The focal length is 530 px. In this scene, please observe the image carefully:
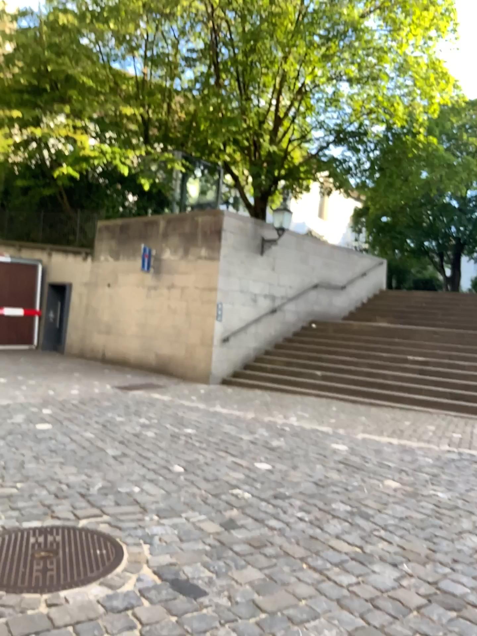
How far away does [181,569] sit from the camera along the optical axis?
2719mm

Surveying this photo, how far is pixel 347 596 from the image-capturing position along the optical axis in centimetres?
256

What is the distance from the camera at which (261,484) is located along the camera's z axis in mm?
4305

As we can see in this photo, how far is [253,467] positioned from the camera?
4.78 metres

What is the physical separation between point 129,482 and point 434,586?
2.34m

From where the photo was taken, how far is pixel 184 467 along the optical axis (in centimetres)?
466

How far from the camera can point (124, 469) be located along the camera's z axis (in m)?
4.47

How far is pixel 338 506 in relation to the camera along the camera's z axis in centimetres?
383

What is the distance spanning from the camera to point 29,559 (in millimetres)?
2666

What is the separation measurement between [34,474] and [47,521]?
101cm

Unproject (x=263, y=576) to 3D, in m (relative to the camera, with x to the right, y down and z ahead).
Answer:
(0.13, 1.35, 2.71)

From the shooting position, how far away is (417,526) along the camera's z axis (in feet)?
11.6

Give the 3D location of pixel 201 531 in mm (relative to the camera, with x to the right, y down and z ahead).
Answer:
(-222, 1348, 3266)

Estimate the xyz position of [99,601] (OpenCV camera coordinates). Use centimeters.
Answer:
(-60, 125, 231)
